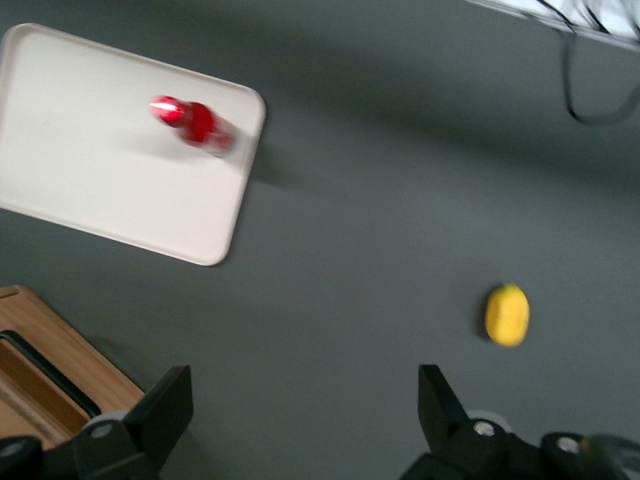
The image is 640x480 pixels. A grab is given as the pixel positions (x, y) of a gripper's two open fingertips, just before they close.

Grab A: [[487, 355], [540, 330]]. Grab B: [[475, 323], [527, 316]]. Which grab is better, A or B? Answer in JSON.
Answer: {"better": "B", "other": "slips"}

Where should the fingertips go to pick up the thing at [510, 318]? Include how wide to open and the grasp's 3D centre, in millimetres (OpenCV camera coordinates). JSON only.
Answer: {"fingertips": [[474, 324], [529, 301]], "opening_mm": 88, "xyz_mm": [263, 108, 569]}

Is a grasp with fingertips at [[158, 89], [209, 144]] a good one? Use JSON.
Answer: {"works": true}

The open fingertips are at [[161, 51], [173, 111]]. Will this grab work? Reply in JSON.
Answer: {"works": false, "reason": "finger_hits_object"}

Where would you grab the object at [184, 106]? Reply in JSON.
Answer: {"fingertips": [[164, 141], [207, 94]]}

